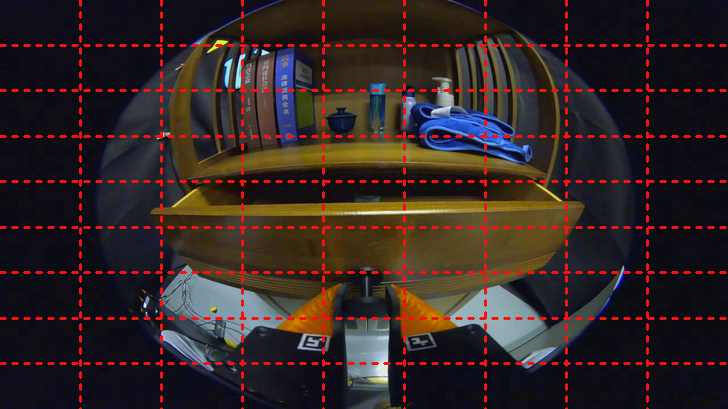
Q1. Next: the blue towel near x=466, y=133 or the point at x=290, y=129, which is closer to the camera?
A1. The blue towel near x=466, y=133

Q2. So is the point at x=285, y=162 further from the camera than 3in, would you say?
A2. Yes

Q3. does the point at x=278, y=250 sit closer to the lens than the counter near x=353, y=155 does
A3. Yes

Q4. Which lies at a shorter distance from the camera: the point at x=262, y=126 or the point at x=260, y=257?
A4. The point at x=260, y=257

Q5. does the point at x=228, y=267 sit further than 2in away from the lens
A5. Yes

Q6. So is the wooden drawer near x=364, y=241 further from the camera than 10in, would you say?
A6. No

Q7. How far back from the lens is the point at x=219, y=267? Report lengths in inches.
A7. ~5.6in

